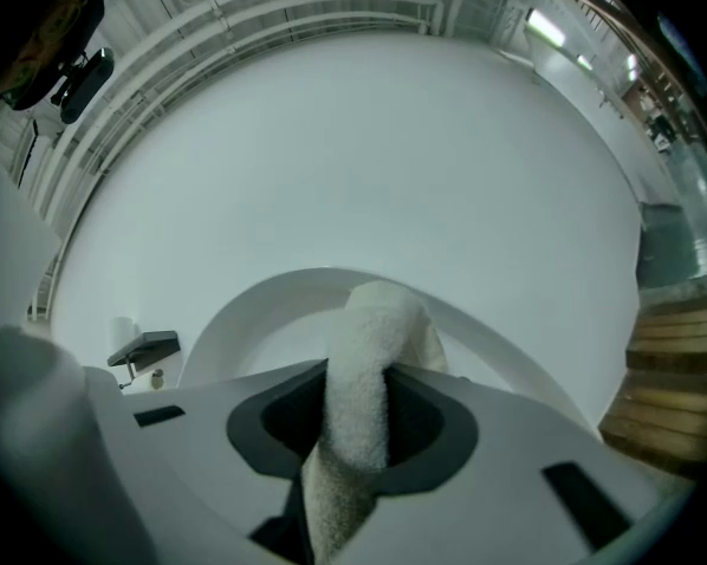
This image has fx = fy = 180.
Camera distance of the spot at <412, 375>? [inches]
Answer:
approx. 3.3 in
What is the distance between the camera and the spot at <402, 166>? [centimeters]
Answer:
approx. 30.8 cm
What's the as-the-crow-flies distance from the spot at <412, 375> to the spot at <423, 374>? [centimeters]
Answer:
approx. 0.7 cm
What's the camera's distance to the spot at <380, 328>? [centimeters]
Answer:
approx. 9.6 cm
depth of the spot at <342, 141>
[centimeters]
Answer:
approx. 34.2 cm
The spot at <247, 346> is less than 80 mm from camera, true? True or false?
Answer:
false
